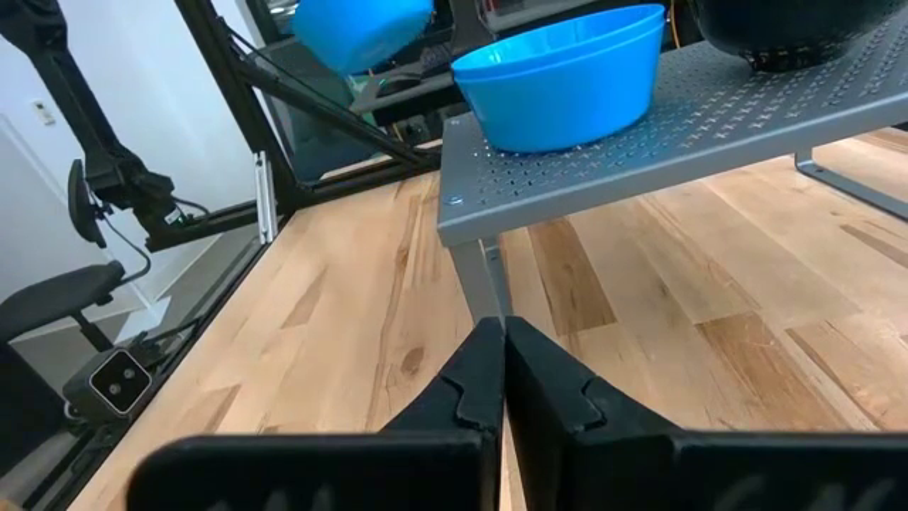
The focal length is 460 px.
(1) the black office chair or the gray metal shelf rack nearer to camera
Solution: The gray metal shelf rack.
